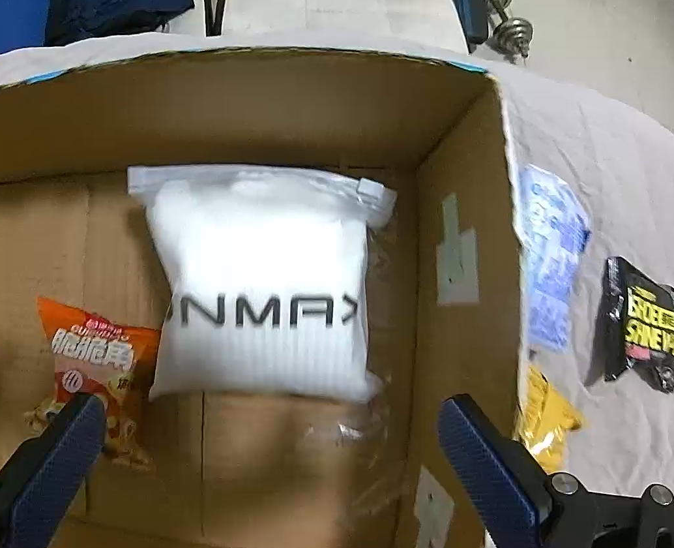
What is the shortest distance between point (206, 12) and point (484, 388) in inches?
27.66

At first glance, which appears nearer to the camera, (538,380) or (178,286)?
(178,286)

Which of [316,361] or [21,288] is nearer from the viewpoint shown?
[316,361]

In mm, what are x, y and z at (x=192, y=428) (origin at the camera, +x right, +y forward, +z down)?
(-81, 209, 90)

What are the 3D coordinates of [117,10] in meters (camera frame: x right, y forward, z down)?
(-0.339, 0.483, -0.445)

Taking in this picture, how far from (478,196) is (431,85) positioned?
1.81 inches

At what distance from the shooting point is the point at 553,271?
7.86 inches

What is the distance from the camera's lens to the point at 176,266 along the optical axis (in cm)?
15.4

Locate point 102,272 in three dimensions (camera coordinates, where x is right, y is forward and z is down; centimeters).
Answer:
(-13.9, 21.1, -0.1)

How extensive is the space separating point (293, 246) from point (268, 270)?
0.56 inches

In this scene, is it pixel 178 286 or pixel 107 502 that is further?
pixel 107 502

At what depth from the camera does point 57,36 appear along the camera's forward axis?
459 millimetres

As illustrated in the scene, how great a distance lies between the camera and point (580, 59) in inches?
43.96

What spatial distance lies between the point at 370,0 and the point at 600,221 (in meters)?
0.566

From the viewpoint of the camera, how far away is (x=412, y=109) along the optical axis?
0.158 meters

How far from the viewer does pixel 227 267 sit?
15.6 cm

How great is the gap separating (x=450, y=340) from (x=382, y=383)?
2.31 inches

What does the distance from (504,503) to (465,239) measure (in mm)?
110

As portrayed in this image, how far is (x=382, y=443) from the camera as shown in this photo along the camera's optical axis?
0.215 m

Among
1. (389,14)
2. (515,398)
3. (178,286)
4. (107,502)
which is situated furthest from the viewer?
(389,14)

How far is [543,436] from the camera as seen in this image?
18.4 centimetres

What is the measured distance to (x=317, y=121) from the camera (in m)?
0.170

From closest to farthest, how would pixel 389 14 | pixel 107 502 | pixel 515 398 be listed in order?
pixel 515 398
pixel 107 502
pixel 389 14
